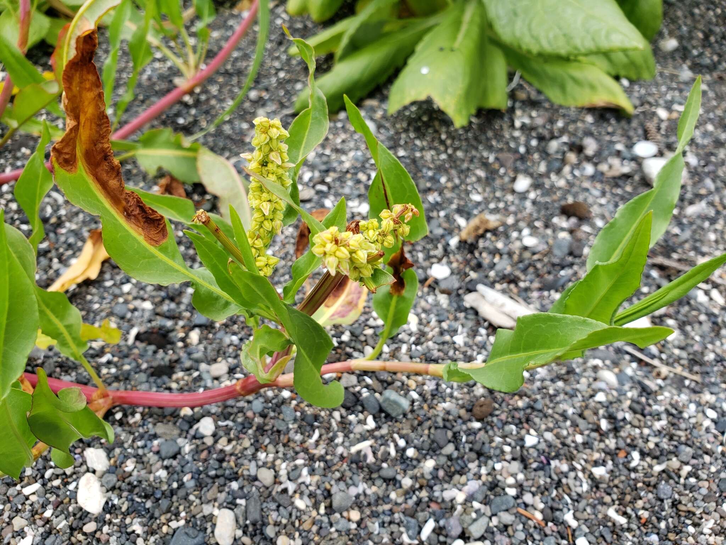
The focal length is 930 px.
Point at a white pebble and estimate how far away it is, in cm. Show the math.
Pixel: (91, 494)
Endpoints: (85, 474), (95, 513)
Apparent size = √((95 - 85)² + (513 - 474)²) = 40 px
True size ≈ 1.2 cm
Depth = focal length · true size / apparent size = 930 · 1.2 / 40 = 27.9 cm
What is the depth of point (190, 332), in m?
0.319
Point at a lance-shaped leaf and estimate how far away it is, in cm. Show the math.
Pixel: (112, 196)
Endpoints: (64, 72), (214, 318)
Apparent size = √((214 - 64)² + (318 - 72)²) = 288 px
True size ≈ 7.0 cm
Depth = focal length · true size / apparent size = 930 · 7.0 / 288 = 22.6 cm
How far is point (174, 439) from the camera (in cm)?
28.6
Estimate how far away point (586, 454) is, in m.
0.296
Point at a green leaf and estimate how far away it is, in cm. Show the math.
Pixel: (549, 346)
Endpoints: (458, 368), (671, 330)
Apparent size = √((671 - 458)² + (368 - 330)²) = 216 px
True size ≈ 5.4 cm
Depth = focal length · true size / apparent size = 930 · 5.4 / 216 = 23.2 cm
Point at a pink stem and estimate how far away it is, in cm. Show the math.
Pixel: (234, 389)
Endpoints: (31, 383), (443, 365)
Apparent size = √((443 - 31)² + (383 - 365)²) = 412 px
True size ≈ 12.6 cm
Depth = focal length · true size / apparent size = 930 · 12.6 / 412 = 28.4 cm
